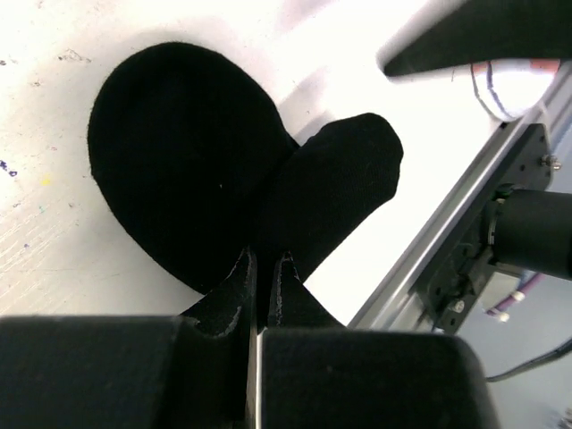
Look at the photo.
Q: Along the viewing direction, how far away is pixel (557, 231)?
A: Roughly 23.8 cm.
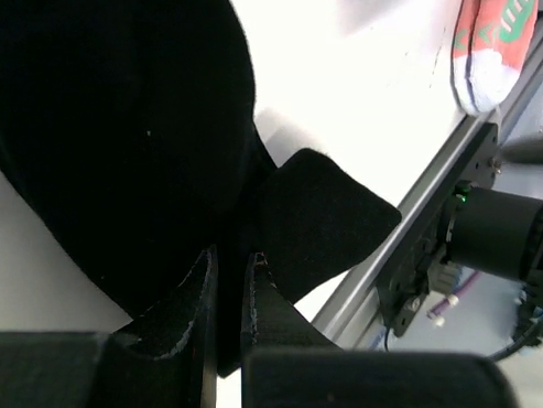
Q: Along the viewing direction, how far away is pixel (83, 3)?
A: Roughly 10.2 cm.
